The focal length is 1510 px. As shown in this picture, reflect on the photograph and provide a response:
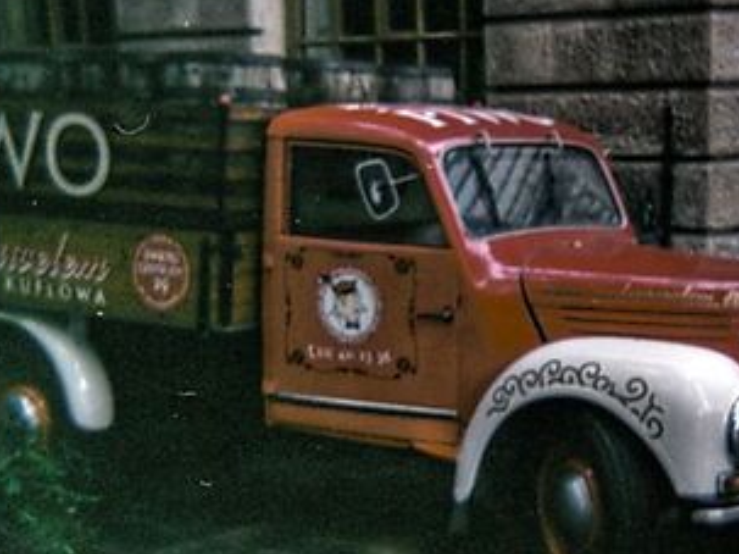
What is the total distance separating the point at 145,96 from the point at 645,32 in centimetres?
328

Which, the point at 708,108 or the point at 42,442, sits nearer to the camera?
the point at 42,442

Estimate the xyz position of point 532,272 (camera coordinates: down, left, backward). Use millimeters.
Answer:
(-20, -680, -6252)

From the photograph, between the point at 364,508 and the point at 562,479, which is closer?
the point at 562,479

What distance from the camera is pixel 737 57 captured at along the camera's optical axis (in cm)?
887

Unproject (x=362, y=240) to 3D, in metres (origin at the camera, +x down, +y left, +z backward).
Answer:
(-0.16, 0.03, -6.64)

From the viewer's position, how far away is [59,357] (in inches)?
284

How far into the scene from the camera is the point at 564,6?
9.44 metres

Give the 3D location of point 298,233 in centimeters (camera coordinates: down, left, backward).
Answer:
(-20, 32, -680)

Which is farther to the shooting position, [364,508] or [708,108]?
[708,108]

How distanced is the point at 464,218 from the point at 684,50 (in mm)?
3030

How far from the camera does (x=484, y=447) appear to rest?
6.17m

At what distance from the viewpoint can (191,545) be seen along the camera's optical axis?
691 centimetres

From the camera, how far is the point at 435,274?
253 inches

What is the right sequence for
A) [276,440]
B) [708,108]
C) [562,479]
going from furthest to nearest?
[708,108]
[276,440]
[562,479]

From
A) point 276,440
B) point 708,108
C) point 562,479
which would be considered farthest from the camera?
point 708,108

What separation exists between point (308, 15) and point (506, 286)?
4991 mm

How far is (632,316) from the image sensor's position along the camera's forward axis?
5996mm

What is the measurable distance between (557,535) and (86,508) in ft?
7.93

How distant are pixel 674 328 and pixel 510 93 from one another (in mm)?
4148

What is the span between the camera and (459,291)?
6.36 metres

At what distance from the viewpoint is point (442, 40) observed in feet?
33.5

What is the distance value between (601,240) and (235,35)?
15.5 ft
